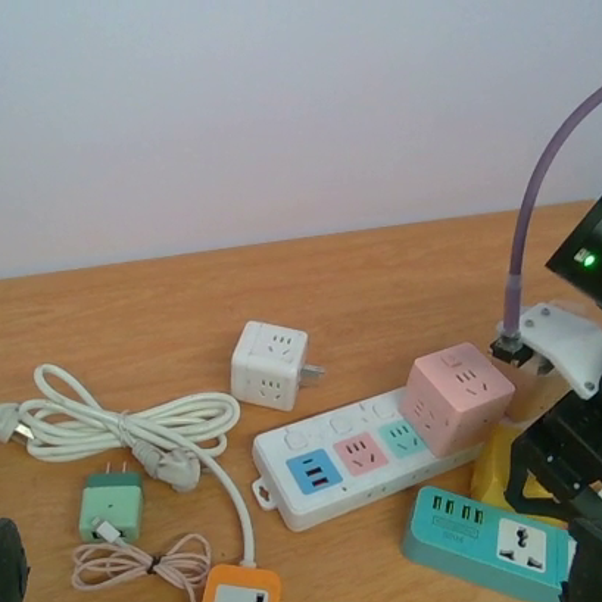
In the direction the gripper is pointing, how far off is the teal power strip @ x=515, y=555 in inches?
=> 9.1 inches
Tell me how to nudge the arm so it's aiming right at the teal power strip @ x=515, y=555. Use inches.
=> Right by 6.2 inches / down by 9.2 inches
